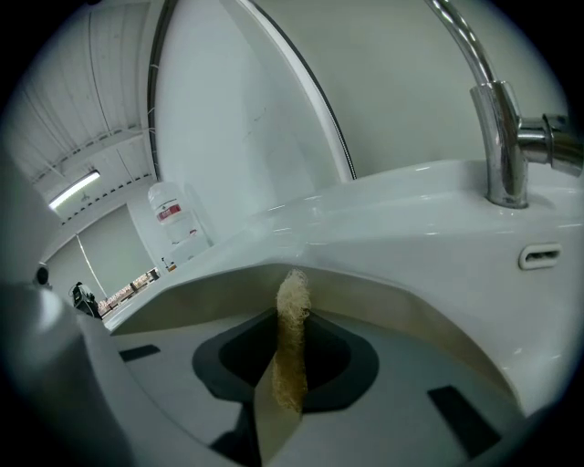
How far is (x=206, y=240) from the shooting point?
3.132 feet

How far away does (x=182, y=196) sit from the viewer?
0.87 m

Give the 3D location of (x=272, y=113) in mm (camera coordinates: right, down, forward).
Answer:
(-33, -239, 212)

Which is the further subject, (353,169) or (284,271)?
(353,169)

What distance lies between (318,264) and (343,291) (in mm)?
35

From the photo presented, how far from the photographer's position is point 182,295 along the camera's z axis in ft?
0.35

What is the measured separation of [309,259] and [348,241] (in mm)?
43

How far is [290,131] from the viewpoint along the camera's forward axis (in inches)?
8.29

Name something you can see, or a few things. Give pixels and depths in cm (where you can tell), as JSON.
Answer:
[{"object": "sponge", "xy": [292, 319], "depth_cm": 9.6}, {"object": "beige wall", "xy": [401, 319]}]

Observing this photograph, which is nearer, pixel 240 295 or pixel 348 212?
pixel 240 295

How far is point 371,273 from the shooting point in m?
0.11

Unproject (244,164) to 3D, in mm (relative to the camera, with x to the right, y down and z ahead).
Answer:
(-121, -194, 332)

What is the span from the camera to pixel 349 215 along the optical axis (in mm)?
176

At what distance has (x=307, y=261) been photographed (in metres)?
0.14

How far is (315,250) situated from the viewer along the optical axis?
143mm

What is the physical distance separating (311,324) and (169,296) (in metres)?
0.13

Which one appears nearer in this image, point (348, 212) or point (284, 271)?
point (284, 271)

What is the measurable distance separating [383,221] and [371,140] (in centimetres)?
25.9
